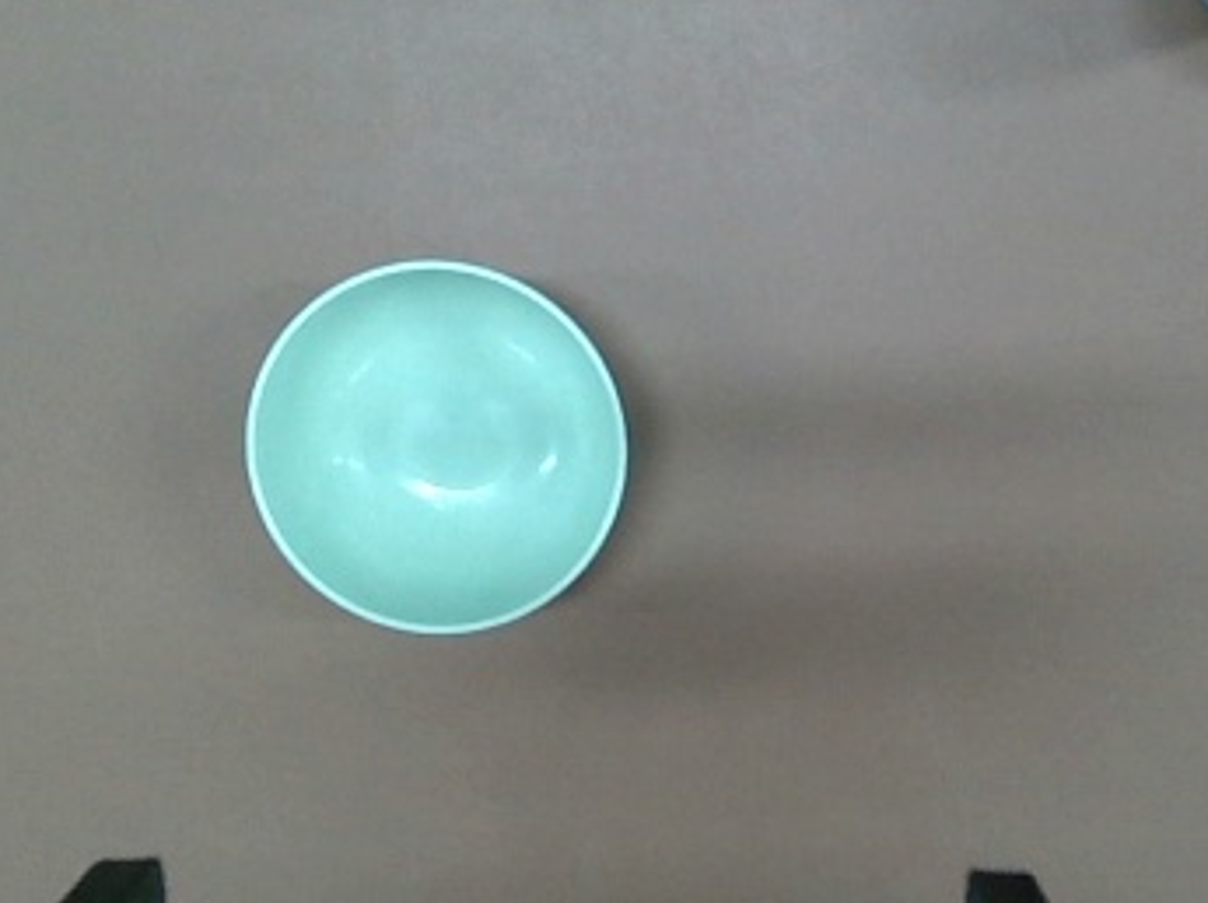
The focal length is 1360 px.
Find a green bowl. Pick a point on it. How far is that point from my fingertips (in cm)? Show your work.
Where the fingertips would meet: at (578, 897), depth ~ 16.4 cm
Green bowl: at (439, 446), depth ~ 52.6 cm
Forward = object depth - fingertip depth = 52.6 - 16.4 = 36.2 cm
Right of the fingertips ~ -7.7 cm
Down from the fingertips ~ -4.4 cm
Total distance = sqrt(forward**2 + right**2 + down**2) = sqrt(36.2**2 + (-7.7)**2 + (-4.4)**2) = 37.3 cm
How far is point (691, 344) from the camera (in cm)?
52.7
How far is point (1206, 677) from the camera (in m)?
0.541
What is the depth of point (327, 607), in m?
0.547
